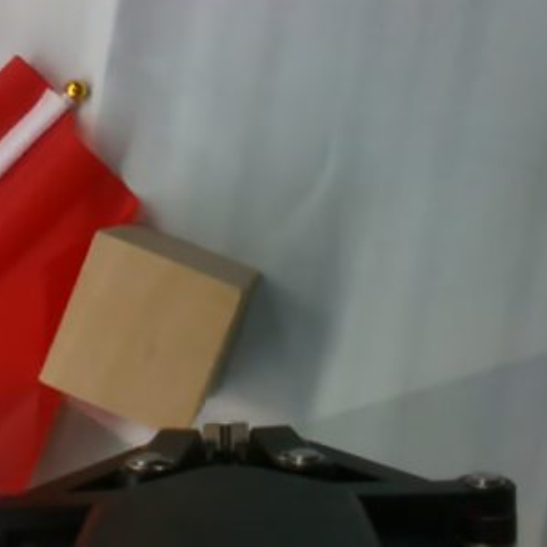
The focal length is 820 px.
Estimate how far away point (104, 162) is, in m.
0.352
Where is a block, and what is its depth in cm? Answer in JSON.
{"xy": [159, 298], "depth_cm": 29.3}
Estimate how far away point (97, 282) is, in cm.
29.5
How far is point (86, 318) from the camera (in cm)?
29.6
